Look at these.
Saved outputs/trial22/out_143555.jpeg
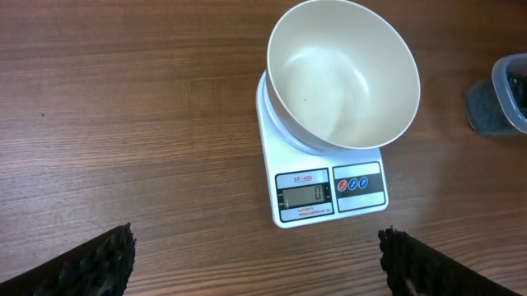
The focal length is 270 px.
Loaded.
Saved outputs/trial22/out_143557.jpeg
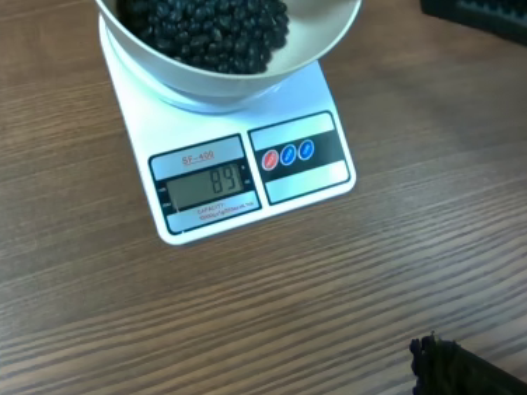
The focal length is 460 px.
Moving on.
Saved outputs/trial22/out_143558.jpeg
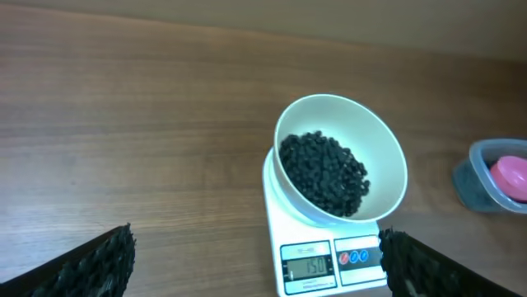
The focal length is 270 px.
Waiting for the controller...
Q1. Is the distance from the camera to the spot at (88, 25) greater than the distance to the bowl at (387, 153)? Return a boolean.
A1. True

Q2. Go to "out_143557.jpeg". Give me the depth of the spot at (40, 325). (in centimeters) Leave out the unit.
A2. 27.9

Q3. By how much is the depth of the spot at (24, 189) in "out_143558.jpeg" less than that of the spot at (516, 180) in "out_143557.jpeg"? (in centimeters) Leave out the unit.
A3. 10.1

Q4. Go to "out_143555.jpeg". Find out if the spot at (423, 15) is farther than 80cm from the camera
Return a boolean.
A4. False

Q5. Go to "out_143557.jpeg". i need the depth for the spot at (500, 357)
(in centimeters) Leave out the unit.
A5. 36.9

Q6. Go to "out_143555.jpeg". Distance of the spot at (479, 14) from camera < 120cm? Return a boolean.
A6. True

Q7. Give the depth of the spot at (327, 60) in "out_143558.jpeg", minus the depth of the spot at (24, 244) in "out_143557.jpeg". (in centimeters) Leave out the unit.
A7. 26.2

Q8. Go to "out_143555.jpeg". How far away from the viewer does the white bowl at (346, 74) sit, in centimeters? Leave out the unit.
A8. 33.8

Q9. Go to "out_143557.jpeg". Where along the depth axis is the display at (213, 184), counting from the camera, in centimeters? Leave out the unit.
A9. 31.1

